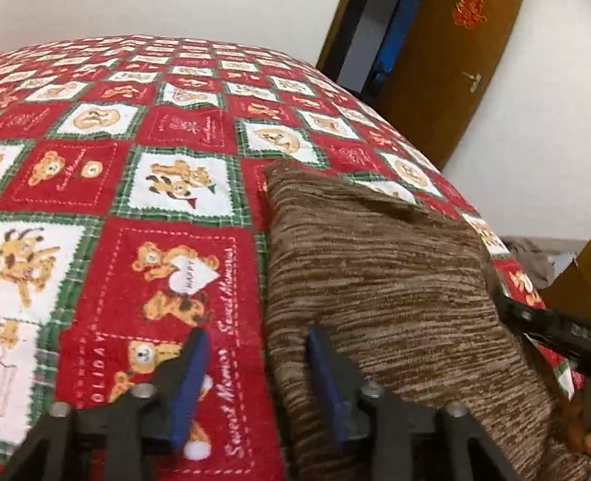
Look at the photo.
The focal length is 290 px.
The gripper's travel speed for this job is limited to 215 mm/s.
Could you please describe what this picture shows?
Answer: A brown striped cloth lies at the edge of a red, white and green patchwork-print cover decorated with teddy bears, with black gripper fingers in the foreground and a wooden door in the background.
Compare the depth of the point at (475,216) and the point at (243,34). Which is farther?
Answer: point at (243,34)
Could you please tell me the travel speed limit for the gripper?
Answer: The gripper's travel speed limit is 215 mm/s.
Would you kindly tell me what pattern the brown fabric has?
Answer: Thin, streaky light and dark stripes
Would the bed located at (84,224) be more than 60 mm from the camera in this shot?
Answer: yep
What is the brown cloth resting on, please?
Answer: It is resting on a surface covered with a festive patchwork-print fabric, which looks like a bed.
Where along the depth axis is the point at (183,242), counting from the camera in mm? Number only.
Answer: 157
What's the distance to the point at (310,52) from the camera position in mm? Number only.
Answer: 1830
